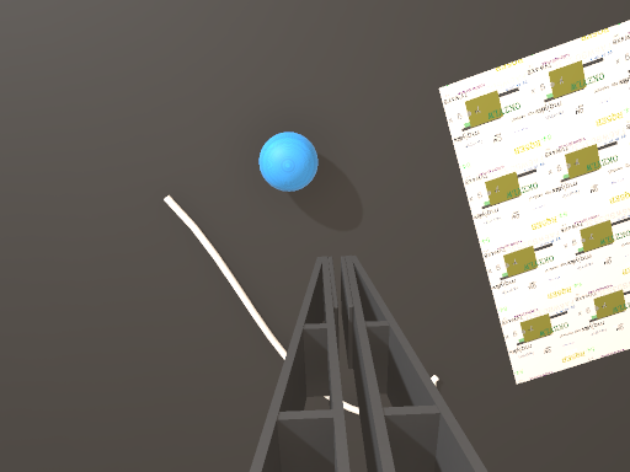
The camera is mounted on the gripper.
I'm wondering how far the point at [614, 1] is from the point at [185, 107]. Use centimeters. No need to be exact. 35 cm
What depth would a depth sensor at the camera report for the point at [490, 231], in centimeters? No need to be exact. 43 cm
The point at [256, 65] and the point at [17, 169]: distance, in centimeters? No need to be exact. 22 cm
What's the distance from my viewpoint to the ball at [288, 161], in centimeters? No need to be exact. 36 cm
